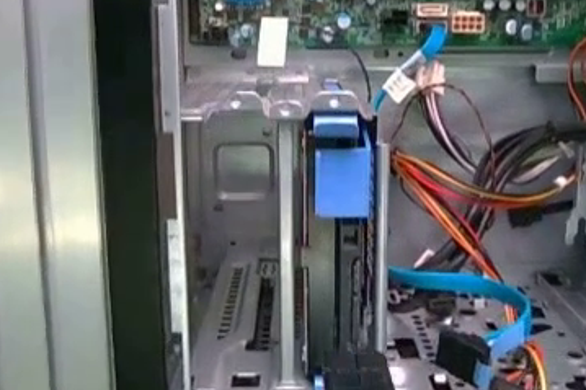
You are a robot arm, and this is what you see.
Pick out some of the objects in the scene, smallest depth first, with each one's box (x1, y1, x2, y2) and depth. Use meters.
1. blue flat cable: [388, 268, 532, 390], 0.218 m
2. blue flat cable: [372, 24, 447, 113], 0.330 m

